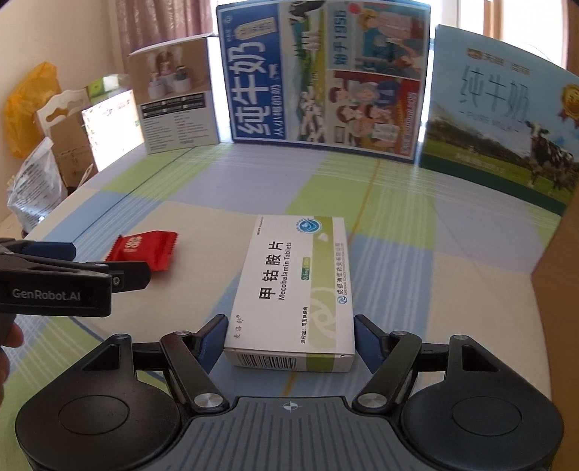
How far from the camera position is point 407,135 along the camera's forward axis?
1.076 ft

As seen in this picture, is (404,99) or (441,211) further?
(404,99)

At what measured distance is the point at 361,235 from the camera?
0.789ft

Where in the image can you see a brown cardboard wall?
(563,256)

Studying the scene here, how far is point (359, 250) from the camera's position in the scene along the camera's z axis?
22.7cm

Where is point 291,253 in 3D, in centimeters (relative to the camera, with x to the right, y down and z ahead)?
(0.1, 1.0, 16.0)

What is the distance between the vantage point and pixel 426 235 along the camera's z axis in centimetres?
23.7

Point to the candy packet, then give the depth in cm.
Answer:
[145, 248], 20.7 cm

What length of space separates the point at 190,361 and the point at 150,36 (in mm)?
1821

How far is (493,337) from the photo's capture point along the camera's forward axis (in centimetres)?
15.1

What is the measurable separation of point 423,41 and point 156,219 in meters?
0.366

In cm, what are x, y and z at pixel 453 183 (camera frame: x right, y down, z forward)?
(21.0, -7.0, 31.3)

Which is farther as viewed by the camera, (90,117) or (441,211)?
(90,117)

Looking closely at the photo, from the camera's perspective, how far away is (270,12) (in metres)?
0.273

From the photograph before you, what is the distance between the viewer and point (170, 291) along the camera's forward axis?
20.1 centimetres

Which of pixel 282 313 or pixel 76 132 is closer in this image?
pixel 282 313

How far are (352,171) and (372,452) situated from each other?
324 mm

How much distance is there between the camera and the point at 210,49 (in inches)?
12.95

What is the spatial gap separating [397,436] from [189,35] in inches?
61.47
